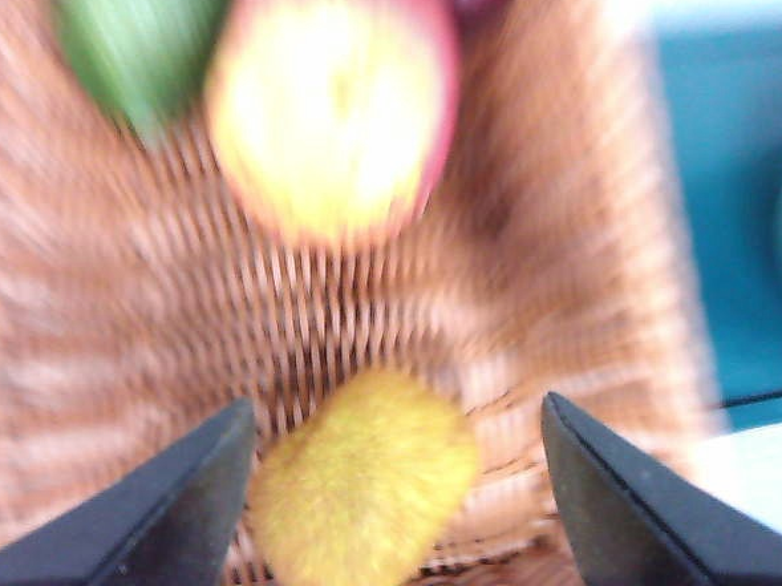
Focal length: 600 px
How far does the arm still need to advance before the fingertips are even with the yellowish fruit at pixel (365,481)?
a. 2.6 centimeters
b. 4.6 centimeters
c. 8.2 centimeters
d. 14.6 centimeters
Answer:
a
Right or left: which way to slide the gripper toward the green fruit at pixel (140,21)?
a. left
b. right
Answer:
a
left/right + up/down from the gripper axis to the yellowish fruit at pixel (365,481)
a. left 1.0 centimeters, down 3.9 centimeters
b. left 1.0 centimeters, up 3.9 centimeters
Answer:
a
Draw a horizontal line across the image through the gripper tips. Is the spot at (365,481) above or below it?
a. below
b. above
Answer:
a
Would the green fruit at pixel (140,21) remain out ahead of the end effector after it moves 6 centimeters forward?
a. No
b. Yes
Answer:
b
